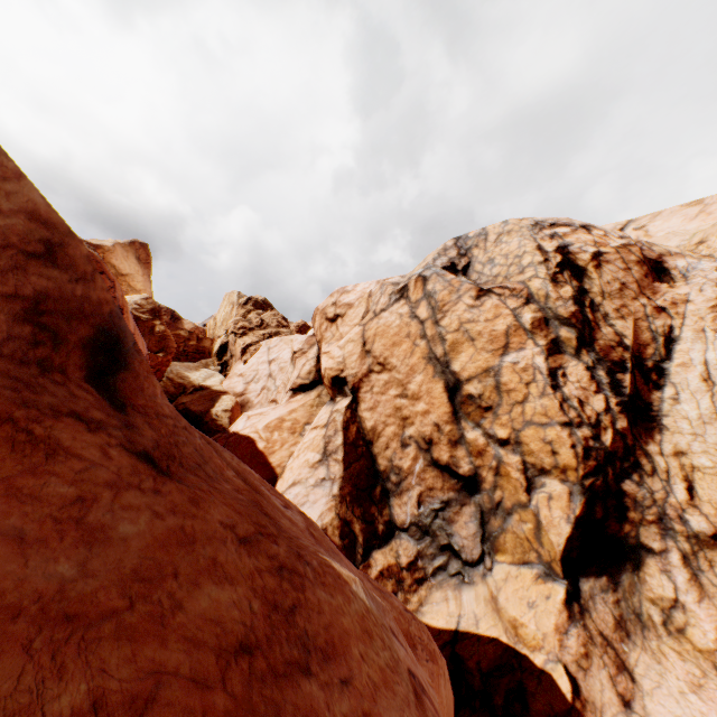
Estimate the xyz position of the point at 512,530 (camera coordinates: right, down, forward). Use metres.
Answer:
(6.38, 7.12, 14.84)

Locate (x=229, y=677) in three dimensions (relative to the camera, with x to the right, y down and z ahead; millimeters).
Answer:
(-559, 1378, 1550)

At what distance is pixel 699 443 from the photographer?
14.3 meters

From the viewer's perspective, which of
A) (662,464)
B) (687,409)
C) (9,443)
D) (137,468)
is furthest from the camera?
(687,409)

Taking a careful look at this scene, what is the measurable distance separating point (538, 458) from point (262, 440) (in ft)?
49.0

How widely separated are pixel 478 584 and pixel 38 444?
17299 mm

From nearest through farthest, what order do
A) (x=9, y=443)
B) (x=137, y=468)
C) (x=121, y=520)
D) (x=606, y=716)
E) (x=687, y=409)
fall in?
1. (x=9, y=443)
2. (x=121, y=520)
3. (x=137, y=468)
4. (x=606, y=716)
5. (x=687, y=409)

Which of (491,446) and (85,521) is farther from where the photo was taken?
(491,446)

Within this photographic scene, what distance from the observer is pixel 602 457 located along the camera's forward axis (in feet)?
45.3

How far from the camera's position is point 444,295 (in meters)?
18.5

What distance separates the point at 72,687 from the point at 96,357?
5.68 feet

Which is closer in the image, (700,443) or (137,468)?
(137,468)

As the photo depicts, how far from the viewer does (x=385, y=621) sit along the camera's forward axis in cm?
319

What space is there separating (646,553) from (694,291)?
41.8 ft

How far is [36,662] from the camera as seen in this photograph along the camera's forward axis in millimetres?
1149

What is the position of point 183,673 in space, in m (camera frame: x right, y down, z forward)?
(-0.70, 1.26, 1.43)

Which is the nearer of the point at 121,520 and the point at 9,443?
the point at 9,443

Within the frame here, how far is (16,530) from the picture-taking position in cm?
136

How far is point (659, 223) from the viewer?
4900cm

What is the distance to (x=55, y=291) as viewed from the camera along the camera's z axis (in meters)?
2.02

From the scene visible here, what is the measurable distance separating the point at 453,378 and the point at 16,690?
17.2 meters

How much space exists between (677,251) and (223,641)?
92.2 feet

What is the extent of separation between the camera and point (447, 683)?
7.22 meters
